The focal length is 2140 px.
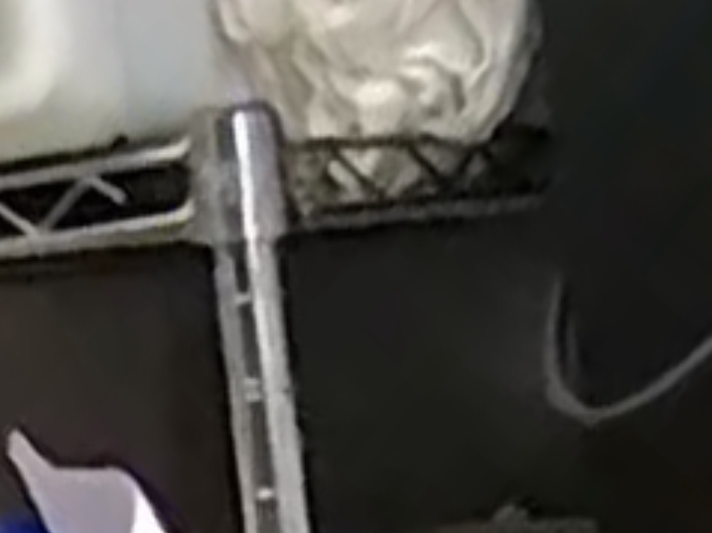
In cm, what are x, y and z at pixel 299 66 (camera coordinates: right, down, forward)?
(-1.6, -5.6, 60.3)

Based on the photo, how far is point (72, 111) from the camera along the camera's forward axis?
558 mm

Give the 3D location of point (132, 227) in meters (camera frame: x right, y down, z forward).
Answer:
(-0.058, -0.010, 0.559)

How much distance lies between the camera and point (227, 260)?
1.801ft

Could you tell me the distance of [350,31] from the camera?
0.607m

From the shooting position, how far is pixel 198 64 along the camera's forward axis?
59.5cm

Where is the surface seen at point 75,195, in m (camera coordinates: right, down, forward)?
(-0.074, -0.019, 0.566)

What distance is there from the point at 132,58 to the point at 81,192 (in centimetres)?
3.9

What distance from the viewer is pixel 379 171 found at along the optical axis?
607 mm

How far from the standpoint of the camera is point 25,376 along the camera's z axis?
1.041m

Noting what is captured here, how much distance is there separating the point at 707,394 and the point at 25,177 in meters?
0.198

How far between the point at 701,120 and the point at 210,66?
13.5cm

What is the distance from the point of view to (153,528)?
0.609 meters

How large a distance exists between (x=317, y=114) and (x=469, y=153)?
0.145 feet

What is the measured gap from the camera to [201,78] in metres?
0.593

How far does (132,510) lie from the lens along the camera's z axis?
2.037 ft
